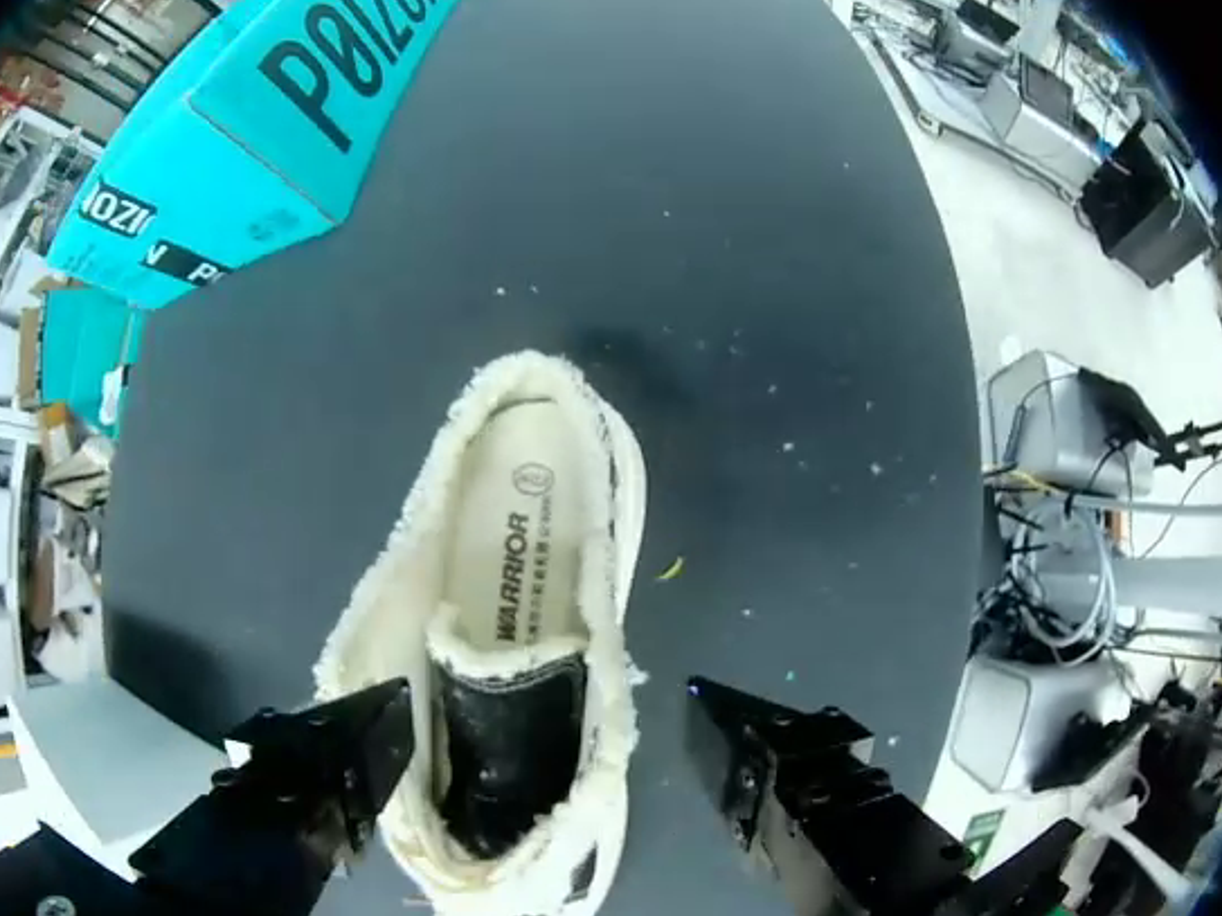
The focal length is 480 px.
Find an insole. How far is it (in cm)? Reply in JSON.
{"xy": [520, 516], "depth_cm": 15.5}
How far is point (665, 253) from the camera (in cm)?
19.8
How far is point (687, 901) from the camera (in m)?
0.18
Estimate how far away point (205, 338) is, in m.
0.29
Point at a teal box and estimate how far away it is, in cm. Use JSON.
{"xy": [271, 174], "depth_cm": 18.6}
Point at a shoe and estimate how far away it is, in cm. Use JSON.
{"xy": [491, 602], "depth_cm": 15.1}
